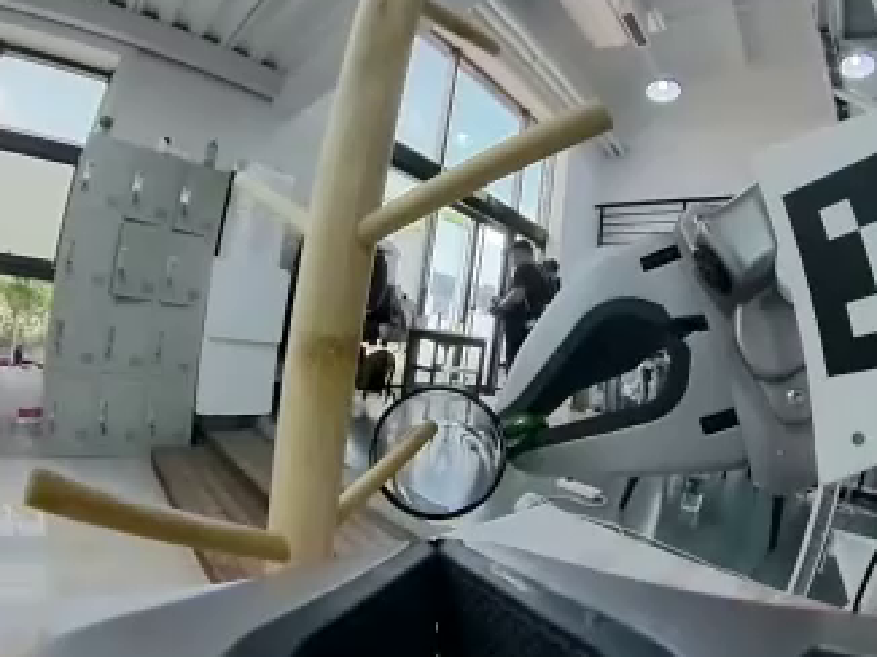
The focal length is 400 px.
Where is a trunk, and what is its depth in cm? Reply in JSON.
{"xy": [353, 205], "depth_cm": 10.8}
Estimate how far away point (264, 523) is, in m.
1.555
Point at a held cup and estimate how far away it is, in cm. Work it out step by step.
Position in the image: (439, 456)
Endpoints: (369, 452), (504, 452)
Size in pixels = 504 - 369 = 135 px
Physical size: about 5.6 cm
Distance = focal length * physical size / size in pixels = 400 * 5.6 / 135 = 16.6 cm
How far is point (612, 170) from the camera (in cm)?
663.9
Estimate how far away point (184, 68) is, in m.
2.395
